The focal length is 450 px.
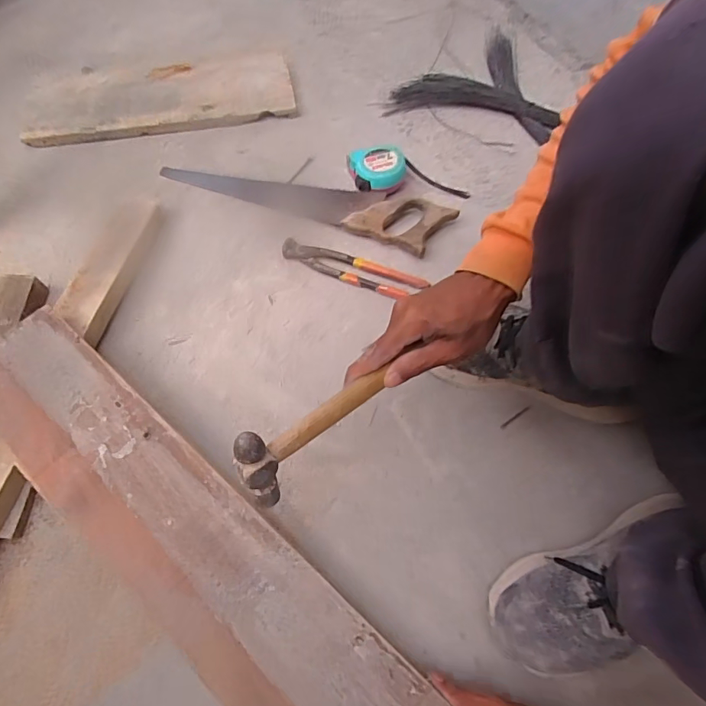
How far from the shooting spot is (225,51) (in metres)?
0.859

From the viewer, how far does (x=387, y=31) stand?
3.022 feet

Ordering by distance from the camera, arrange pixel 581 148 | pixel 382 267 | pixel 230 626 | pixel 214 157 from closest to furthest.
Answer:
pixel 581 148 < pixel 230 626 < pixel 382 267 < pixel 214 157

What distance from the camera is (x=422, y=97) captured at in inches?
32.40

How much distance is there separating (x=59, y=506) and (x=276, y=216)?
0.499 meters

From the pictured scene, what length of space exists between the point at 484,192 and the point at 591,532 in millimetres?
515

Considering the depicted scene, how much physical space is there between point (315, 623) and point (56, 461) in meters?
0.321

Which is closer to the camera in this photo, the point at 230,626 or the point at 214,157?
the point at 230,626

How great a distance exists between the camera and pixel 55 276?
62.7cm

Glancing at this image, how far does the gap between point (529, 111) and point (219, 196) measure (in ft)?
1.723

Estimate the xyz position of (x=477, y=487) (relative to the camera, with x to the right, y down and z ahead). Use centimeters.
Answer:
(14.8, 16.8, 55.8)

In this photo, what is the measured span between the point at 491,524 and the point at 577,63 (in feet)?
2.594

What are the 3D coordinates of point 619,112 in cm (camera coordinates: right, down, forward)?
(12.1, -11.0, 23.5)

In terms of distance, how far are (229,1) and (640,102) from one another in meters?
0.988

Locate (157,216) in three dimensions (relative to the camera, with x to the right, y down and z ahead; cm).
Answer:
(-30.0, -20.4, 66.8)

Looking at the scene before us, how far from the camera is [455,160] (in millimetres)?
778

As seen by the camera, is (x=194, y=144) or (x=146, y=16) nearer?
(x=194, y=144)

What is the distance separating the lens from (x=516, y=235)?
1.328 ft

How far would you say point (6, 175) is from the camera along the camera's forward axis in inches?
27.74

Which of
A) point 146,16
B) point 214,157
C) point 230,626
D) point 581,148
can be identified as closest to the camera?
point 581,148

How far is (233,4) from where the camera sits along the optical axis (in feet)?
3.035

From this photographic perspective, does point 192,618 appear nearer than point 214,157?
Yes

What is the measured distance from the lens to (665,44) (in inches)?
8.73
